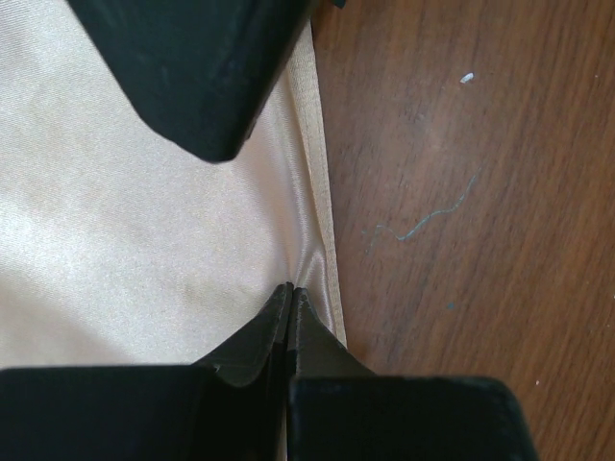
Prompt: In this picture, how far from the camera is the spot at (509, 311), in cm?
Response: about 16 centimeters

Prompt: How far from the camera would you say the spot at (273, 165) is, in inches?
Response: about 6 inches

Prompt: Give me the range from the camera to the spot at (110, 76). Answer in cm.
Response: about 14 centimeters

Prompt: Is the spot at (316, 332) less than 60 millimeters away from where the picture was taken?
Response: no

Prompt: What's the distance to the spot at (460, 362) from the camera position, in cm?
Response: about 16 centimeters

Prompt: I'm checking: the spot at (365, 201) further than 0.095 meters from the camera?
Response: yes

